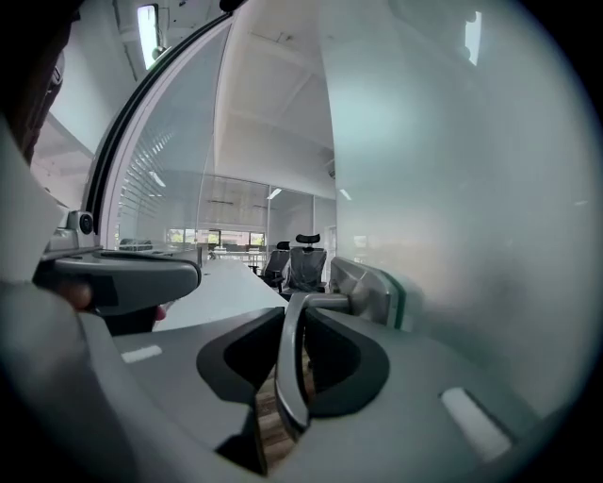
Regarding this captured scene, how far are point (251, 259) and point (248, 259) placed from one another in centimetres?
6.3

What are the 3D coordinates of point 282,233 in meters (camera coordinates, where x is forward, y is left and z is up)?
(3.354, 0.414, 0.152)

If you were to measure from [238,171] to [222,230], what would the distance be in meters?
1.359

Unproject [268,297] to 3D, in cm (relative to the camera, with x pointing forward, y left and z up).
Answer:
(83.1, 19.4, -35.3)

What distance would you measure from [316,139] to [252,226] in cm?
276.2

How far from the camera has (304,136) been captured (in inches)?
124.14

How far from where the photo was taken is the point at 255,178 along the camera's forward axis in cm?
299.1

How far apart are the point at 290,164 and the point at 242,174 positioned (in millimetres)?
1272

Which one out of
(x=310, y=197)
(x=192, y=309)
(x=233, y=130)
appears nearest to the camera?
(x=192, y=309)

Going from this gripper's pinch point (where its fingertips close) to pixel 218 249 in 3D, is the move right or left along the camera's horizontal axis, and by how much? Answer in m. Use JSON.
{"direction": "left", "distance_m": 1.777}

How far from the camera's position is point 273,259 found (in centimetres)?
284.4

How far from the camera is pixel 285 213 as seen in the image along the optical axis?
3.413 metres

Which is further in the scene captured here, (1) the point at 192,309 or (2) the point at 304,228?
(2) the point at 304,228

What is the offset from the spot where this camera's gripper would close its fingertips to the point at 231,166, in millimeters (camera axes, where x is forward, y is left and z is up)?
(2662, 1492, 1663)

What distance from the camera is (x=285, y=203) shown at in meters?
3.409

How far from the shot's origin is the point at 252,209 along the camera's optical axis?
3.090 meters

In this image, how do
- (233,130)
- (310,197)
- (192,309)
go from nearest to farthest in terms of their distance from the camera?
(192,309) < (233,130) < (310,197)

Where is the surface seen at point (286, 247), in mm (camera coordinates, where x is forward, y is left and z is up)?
(2900, 261, -158)

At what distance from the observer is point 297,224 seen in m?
3.555

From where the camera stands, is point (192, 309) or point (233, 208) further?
point (233, 208)

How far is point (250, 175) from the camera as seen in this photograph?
9.623 ft

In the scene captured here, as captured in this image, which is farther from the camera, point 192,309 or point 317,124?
point 317,124

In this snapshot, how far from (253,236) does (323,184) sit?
245.0cm

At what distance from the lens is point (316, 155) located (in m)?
3.835

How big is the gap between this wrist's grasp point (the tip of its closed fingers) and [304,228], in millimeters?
3574

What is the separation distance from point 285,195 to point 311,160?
1390 mm

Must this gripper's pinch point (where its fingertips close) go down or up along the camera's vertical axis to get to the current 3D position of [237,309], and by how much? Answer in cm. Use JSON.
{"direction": "down", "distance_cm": 29.5}
